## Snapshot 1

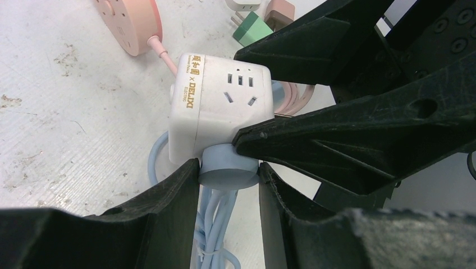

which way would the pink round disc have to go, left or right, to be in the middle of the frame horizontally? right
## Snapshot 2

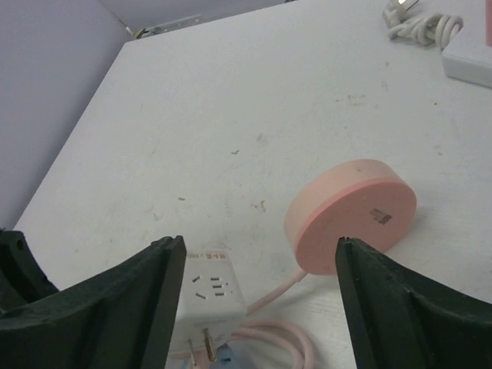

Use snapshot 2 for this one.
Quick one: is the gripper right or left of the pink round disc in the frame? left
